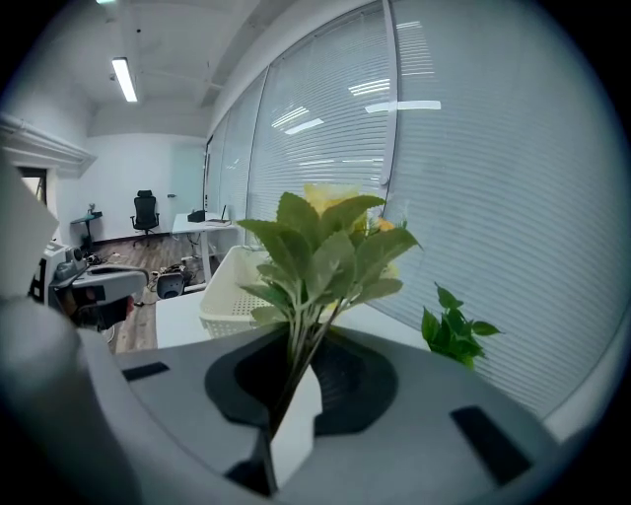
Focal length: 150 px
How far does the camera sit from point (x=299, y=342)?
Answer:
Its depth is about 8.4 centimetres.
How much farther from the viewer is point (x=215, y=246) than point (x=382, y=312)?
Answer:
189.8 centimetres more distance.
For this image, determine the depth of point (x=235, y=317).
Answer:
The camera is 20.0 centimetres from point (x=235, y=317).
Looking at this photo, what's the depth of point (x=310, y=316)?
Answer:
It's about 8.6 centimetres away.
